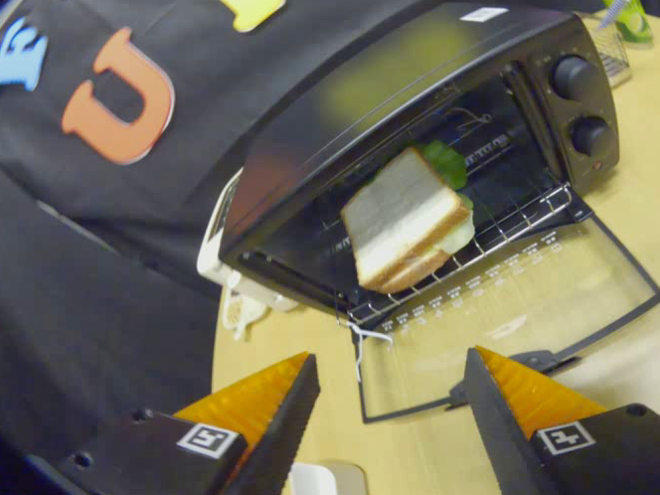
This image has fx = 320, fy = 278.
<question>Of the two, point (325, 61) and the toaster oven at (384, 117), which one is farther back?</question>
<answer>point (325, 61)</answer>
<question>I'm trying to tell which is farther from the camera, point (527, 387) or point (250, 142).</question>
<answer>point (250, 142)</answer>
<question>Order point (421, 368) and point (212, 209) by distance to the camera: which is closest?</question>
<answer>point (421, 368)</answer>
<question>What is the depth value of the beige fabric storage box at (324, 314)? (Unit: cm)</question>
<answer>beige fabric storage box not found</answer>
